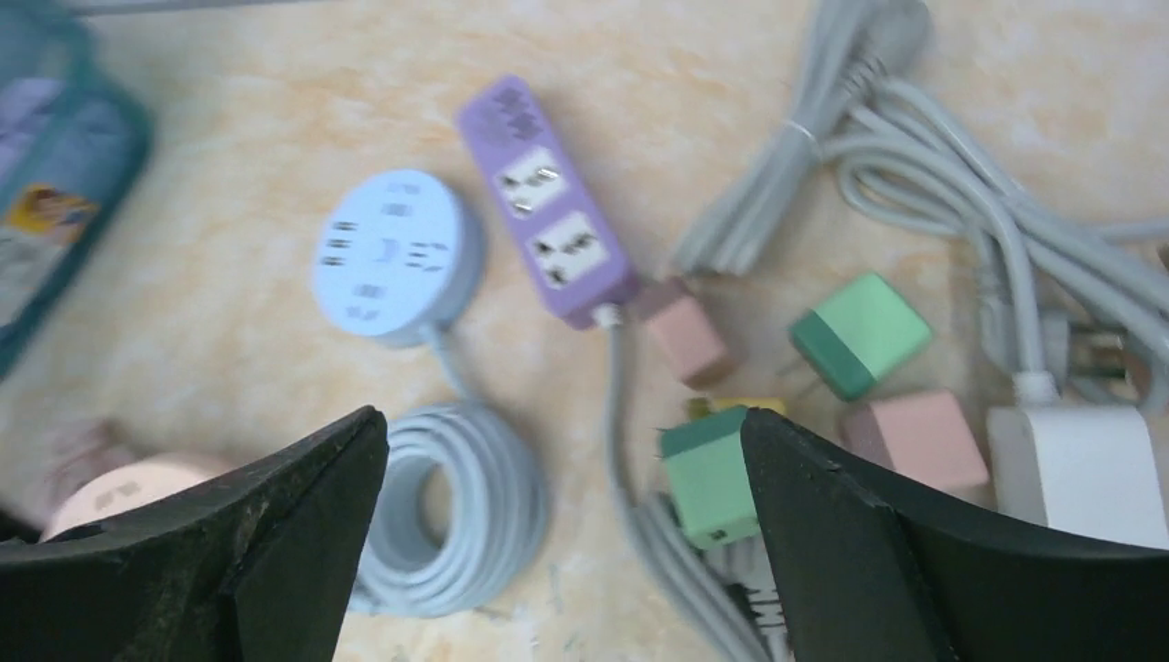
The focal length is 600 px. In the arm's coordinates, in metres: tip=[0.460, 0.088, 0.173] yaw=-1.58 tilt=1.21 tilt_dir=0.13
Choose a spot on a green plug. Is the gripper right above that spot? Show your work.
Green plug: pixel (710, 477)
Where the gripper would land: (663, 460)
Offset right in the picture ≈ 0.019 m
Offset up in the picture ≈ -0.009 m
Picture right, in the arm's axes = (cos(yaw), sin(yaw)) = (cos(-1.58), sin(-1.58)) = (-0.009, -1.000)
Picture up, in the arm's axes = (-sin(yaw), cos(yaw)) = (1.000, -0.009)
Move = offset right × picture right + offset up × picture up = 0.019 × (-0.009, -1.000) + (-0.009) × (1.000, -0.009) = (-0.009, -0.019) m
Target = tip + move = (0.460, 0.088) + (-0.009, -0.019) = (0.451, 0.069) m
Distance to move = √((-0.009)² + (-0.019)²) = 0.021 m
Lined up (within 0.02 m)? 0.021 ≥ 0.02, so no
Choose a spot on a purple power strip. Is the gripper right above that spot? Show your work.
Purple power strip: pixel (553, 219)
Where the gripper would land: (663, 460)
Offset right in the picture ≈ -0.060 m
Offset up in the picture ≈ 0.131 m
Picture right, in the arm's axes = (cos(yaw), sin(yaw)) = (cos(-1.58), sin(-1.58)) = (-0.009, -1.000)
Picture up, in the arm's axes = (-sin(yaw), cos(yaw)) = (1.000, -0.009)
Move = offset right × picture right + offset up × picture up = -0.060 × (-0.009, -1.000) + 0.131 × (1.000, -0.009) = (0.132, 0.059) m
Target = tip + move = (0.460, 0.088) + (0.132, 0.059) = (0.592, 0.147) m
Distance to move = √(0.132² + 0.059²) = 0.145 m
Lined up (within 0.02 m)? 0.145 ≥ 0.02, so no
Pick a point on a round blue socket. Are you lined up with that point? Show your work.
Round blue socket: pixel (397, 258)
Where the gripper would land: (663, 460)
Offset right in the picture ≈ -0.162 m
Offset up in the picture ≈ 0.127 m
Picture right, in the arm's axes = (cos(yaw), sin(yaw)) = (cos(-1.58), sin(-1.58)) = (-0.009, -1.000)
Picture up, in the arm's axes = (-sin(yaw), cos(yaw)) = (1.000, -0.009)
Move = offset right × picture right + offset up × picture up = -0.162 × (-0.009, -1.000) + 0.127 × (1.000, -0.009) = (0.128, 0.161) m
Target = tip + move = (0.460, 0.088) + (0.128, 0.161) = (0.588, 0.249) m
Distance to move = √(0.128² + 0.161²) = 0.206 m
Lined up (within 0.02 m)? 0.206 ≥ 0.02, so no
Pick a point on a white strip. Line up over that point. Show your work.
White strip: pixel (1081, 468)
Where the gripper would land: (663, 460)
Offset right in the picture ≈ 0.137 m
Offset up in the picture ≈ -0.010 m
Picture right, in the arm's axes = (cos(yaw), sin(yaw)) = (cos(-1.58), sin(-1.58)) = (-0.009, -1.000)
Picture up, in the arm's axes = (-sin(yaw), cos(yaw)) = (1.000, -0.009)
Move = offset right × picture right + offset up × picture up = 0.137 × (-0.009, -1.000) + (-0.010) × (1.000, -0.009) = (-0.011, -0.137) m
Target = tip + move = (0.460, 0.088) + (-0.011, -0.137) = (0.449, -0.049) m
Distance to move = √((-0.011)² + (-0.137)²) = 0.137 m
Lined up already (within 0.02 m)? 0.137 ≥ 0.02, so no
